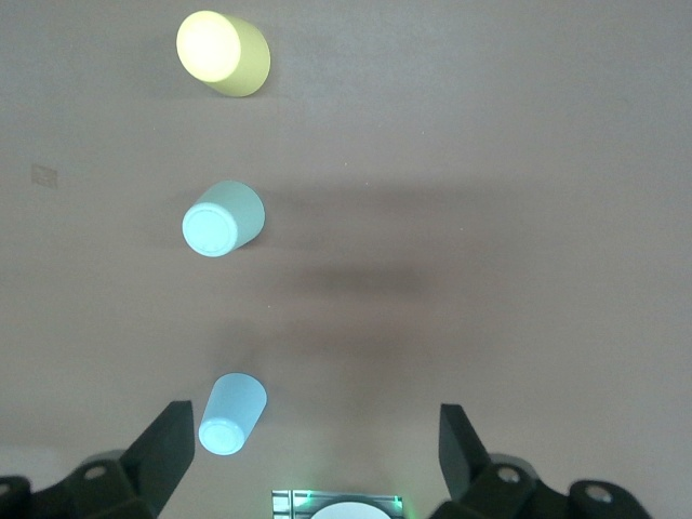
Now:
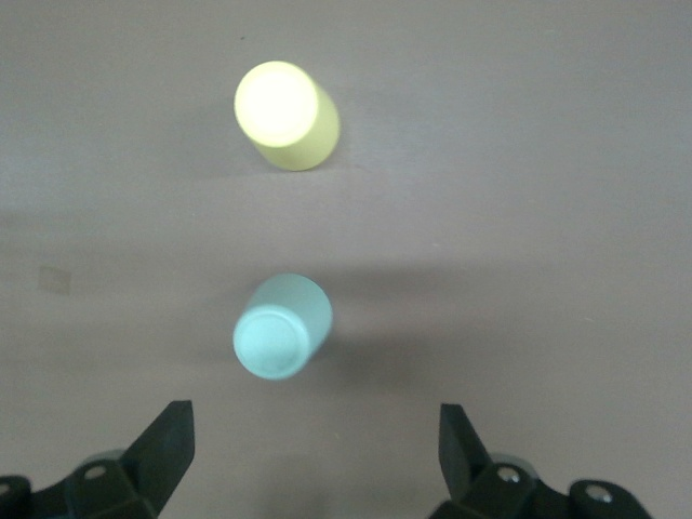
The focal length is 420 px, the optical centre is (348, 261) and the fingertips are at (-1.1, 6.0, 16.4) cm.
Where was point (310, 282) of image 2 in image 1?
[248, 188]
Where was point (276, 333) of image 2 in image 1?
[213, 224]
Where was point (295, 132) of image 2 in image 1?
[224, 70]
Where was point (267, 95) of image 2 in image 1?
[201, 40]
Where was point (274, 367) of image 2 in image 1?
[212, 248]
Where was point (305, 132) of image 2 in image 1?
[232, 71]
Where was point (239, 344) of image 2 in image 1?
[187, 231]
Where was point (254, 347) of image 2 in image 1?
[198, 234]
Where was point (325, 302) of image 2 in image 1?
[259, 204]
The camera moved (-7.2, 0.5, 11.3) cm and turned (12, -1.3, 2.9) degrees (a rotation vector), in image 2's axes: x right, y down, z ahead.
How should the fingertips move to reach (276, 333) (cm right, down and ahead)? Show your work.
In image 1: (213, 224)
Lens distortion: small
With the camera's turn undone = (213, 224) rotated by (-12, 1.3, -2.9) degrees = (223, 319)
Disparity in x = 223 - 276 = -53 px
Pixels from centre = 223 - 348 = -125 px
Depth = (focal length * move right - pixels from centre * move ahead) / disparity = (420 * (-7.2) - (-125) * 11.3) / (-53) = (-3024 - (-1412.5)) / (-53) = -1611.5 / (-53) = 30.4 cm
Right of the camera = (x - centre x) * depth / focal length = (276 - 348) * 30.4 / 420 = -5.2 cm
Down from the camera = (y - centre y) * depth / focal length = (333 - 261) * 30.4 / 420 = 5.2 cm
From the fingertips = (right, down, depth) - fingertips = (-5.2, 5.2, 30.4) - (-1.1, 6.0, 16.4) = (-4.1, -0.8, 14.0) cm
Between the fingers? no
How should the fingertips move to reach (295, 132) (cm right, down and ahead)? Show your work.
In image 1: (224, 70)
Lens distortion: small
With the camera's turn undone = (224, 70) rotated by (-12, 1.3, -2.9) degrees = (235, 175)
Disparity in x = 235 - 295 = -60 px
Pixels from centre = 235 - 348 = -113 px
Depth = (focal length * move right - pixels from centre * move ahead) / disparity = (420 * (-7.2) - (-113) * 11.3) / (-60) = (-3024 - (-1276.9)) / (-60) = -1747.1 / (-60) = 29.1 cm
Right of the camera = (x - centre x) * depth / focal length = (295 - 348) * 29.1 / 420 = -3.7 cm
Down from the camera = (y - centre y) * depth / focal length = (132 - 261) * 29.1 / 420 = -8.9 cm
From the fingertips = (right, down, depth) - fingertips = (-3.7, -8.9, 29.1) - (-1.1, 6.0, 16.4) = (-2.6, -14.9, 12.7) cm
Between the fingers? no
